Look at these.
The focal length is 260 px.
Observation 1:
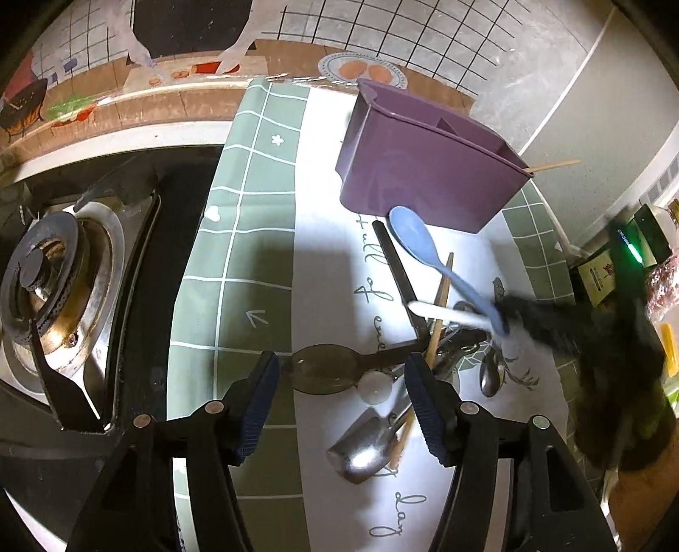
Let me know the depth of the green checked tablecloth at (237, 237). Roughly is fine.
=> 19 cm
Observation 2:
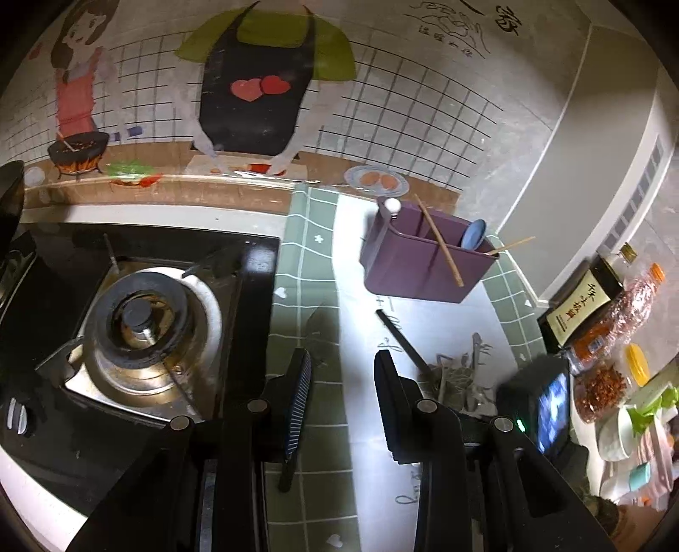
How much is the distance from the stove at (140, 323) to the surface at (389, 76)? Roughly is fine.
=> 44 cm
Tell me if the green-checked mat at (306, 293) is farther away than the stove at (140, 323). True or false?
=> true
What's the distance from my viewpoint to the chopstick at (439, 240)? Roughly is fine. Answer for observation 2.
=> 30 cm
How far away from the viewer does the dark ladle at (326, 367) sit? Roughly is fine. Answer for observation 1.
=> 16 cm
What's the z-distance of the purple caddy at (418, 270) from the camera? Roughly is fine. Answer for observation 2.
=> 33 cm
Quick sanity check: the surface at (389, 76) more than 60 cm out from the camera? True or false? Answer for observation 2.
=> false
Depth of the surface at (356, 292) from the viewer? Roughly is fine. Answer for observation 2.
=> 35 cm
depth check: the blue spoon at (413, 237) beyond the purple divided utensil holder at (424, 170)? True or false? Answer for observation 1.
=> true
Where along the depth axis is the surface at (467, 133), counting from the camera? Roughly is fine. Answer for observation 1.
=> 23 cm
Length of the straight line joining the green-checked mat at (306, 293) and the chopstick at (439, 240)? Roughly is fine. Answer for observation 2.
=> 18 cm
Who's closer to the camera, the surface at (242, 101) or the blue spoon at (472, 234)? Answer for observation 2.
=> the surface at (242, 101)
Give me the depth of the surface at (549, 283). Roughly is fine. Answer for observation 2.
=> 37 cm
